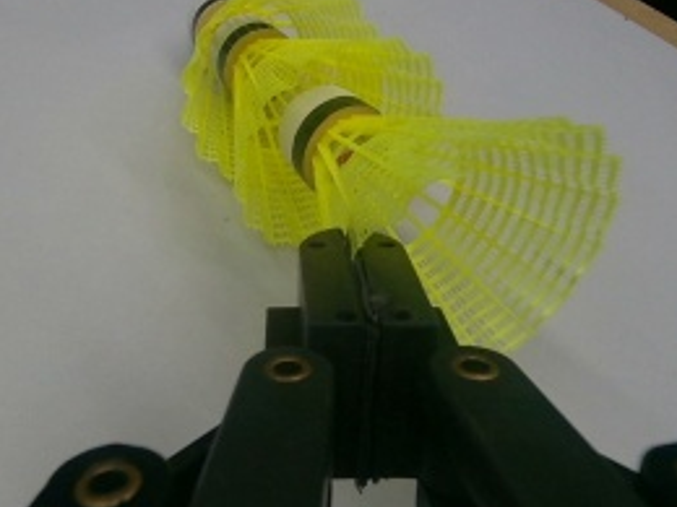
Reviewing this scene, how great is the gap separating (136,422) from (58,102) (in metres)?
0.118

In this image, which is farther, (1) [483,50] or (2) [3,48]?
(1) [483,50]

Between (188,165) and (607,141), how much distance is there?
180mm

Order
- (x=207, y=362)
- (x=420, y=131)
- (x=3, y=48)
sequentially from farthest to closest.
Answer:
(x=3, y=48) → (x=207, y=362) → (x=420, y=131)

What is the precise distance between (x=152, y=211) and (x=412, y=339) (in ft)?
0.374

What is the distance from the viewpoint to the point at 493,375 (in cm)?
7.1

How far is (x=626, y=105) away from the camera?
0.906ft

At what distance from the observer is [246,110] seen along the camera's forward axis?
14.9cm

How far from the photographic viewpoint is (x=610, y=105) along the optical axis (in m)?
0.271

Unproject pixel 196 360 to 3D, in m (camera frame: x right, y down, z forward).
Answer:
(-0.036, 0.027, 0.142)

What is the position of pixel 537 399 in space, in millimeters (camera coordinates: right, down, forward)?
(23, 17, 67)

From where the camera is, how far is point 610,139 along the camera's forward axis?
9.99 inches

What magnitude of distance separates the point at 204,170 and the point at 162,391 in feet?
0.253

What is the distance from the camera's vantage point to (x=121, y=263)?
15.3 centimetres

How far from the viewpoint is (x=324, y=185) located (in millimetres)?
114

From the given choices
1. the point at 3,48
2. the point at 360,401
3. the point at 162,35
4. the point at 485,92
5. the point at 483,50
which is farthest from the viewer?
the point at 483,50

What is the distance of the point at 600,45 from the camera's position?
0.308 m

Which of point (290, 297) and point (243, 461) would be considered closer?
point (243, 461)

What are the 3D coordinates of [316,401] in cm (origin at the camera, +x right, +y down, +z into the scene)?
(-0.3, 1.7, 6.4)

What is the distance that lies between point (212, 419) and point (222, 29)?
4.69 inches

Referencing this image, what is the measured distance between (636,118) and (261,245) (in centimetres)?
20.0

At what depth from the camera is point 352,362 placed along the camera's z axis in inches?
3.03
